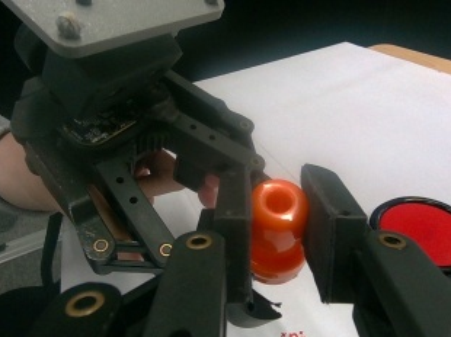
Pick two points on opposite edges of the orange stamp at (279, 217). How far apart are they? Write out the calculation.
Real size ≈ 3.3 cm
Endpoints: (278, 284), (280, 179)
Apparent size = √((280 − 278)² + (284 − 179)²) = 105 px
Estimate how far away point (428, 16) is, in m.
1.020
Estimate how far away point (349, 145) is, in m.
0.320
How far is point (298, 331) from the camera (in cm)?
17.8
